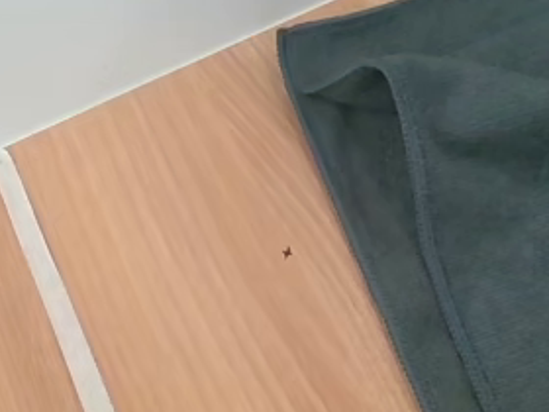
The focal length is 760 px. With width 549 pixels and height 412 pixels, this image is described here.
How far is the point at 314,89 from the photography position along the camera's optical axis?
1.199 ft

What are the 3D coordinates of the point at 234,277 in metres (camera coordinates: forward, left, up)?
(0.338, 0.018, -0.032)

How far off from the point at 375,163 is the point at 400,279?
5.8 cm

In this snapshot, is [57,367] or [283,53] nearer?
[57,367]

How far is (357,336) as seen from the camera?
32.2 cm

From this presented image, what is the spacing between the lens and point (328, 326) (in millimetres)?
325

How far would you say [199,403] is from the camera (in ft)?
1.03

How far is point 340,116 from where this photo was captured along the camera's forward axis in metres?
0.37

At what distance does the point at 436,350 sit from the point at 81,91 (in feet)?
0.68

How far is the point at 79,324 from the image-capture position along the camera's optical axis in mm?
333

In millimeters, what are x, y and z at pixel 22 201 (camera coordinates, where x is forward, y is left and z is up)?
(364, 122, 2)

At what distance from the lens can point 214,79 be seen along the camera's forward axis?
38.7cm

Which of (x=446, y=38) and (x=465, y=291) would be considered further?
(x=446, y=38)

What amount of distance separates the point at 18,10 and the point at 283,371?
0.19 meters

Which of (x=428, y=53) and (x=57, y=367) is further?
(x=428, y=53)

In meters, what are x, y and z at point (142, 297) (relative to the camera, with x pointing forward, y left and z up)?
(0.337, 0.059, -0.041)

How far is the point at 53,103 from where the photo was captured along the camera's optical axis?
0.37 metres

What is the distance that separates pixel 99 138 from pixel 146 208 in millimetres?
48

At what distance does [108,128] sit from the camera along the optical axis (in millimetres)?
379

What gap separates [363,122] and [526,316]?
0.377ft

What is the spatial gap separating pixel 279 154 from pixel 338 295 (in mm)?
76
